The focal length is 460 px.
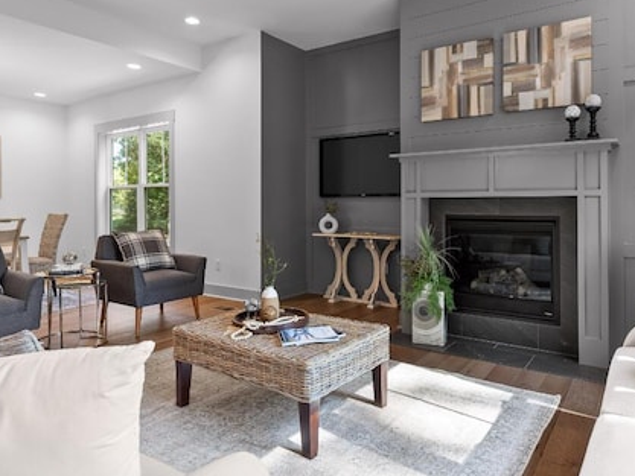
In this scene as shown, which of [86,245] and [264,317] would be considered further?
[86,245]

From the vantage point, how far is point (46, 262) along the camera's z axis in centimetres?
528

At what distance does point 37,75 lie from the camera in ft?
18.3

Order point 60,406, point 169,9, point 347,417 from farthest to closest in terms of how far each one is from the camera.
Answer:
point 169,9, point 347,417, point 60,406

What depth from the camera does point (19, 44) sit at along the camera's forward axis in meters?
4.55

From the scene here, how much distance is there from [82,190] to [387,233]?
4.76 metres

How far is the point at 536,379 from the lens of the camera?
2.66 meters

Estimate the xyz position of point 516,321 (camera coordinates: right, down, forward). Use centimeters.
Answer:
(144, 60, 327)

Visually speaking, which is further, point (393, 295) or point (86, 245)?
point (86, 245)

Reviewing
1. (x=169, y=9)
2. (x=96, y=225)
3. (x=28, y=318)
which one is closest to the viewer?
(x=28, y=318)

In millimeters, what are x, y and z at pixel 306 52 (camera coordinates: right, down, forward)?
(-109, -2126, 5139)

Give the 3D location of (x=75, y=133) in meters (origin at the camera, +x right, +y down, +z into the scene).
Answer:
(-3.56, -1.58, 7.05)

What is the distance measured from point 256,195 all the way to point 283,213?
1.25 ft

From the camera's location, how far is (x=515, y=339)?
3271 mm

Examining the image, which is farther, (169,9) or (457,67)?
(169,9)

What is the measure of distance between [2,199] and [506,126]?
261 inches

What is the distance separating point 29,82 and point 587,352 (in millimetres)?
6668

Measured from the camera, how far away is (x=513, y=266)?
3.37 m

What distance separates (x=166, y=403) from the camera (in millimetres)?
2399

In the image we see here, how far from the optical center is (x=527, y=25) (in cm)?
307

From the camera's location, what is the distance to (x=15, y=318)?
3059 millimetres

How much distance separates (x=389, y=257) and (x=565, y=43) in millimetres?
2501

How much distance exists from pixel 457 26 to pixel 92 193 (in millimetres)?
5553
